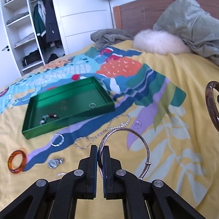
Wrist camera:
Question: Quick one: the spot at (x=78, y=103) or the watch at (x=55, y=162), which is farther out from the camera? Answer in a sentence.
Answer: It's the spot at (x=78, y=103).

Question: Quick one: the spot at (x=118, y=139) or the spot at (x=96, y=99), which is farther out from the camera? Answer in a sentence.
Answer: It's the spot at (x=96, y=99).

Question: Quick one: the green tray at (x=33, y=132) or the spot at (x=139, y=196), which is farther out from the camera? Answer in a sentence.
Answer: It's the green tray at (x=33, y=132).

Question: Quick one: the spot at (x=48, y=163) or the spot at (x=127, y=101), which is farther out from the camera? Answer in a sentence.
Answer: It's the spot at (x=127, y=101).

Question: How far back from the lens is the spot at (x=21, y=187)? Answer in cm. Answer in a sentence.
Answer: That's 19.2 cm.

